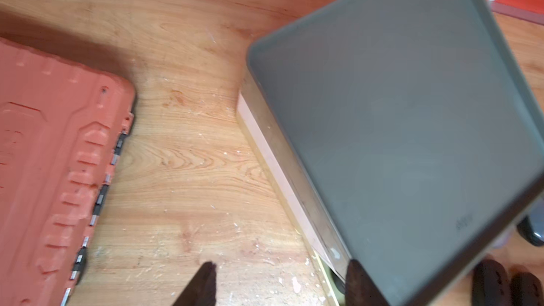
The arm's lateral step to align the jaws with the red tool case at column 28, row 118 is 26.4 cm left.
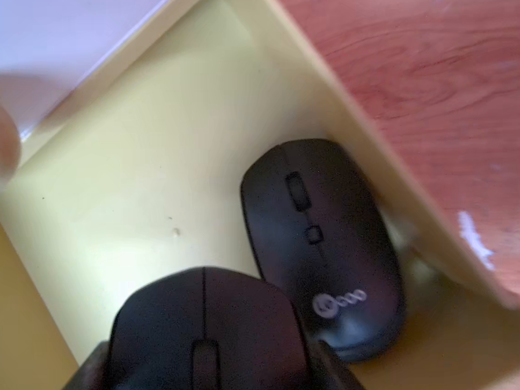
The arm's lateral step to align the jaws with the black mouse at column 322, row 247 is 4.5 cm right.
